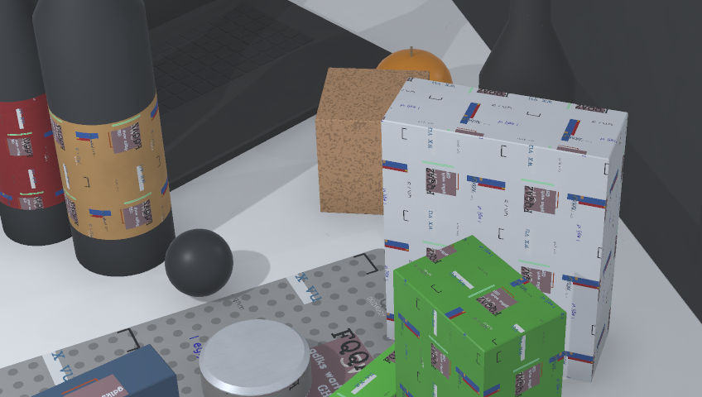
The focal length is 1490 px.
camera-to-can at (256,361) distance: 113 centimetres
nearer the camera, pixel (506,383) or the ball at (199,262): Pixel (506,383)
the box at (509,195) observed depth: 107 centimetres
